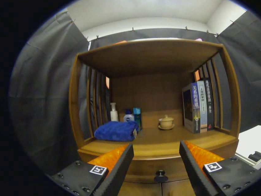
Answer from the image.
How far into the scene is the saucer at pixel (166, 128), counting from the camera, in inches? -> The depth is 18.9 in.
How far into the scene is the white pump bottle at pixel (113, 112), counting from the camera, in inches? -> The depth is 23.6 in.
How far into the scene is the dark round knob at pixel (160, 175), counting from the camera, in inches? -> The depth is 8.0 in.
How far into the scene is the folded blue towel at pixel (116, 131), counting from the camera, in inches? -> The depth is 15.3 in.
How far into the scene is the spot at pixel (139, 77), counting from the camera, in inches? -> The depth is 25.3 in.
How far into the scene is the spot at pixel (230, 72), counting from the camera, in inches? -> The depth is 7.9 in.
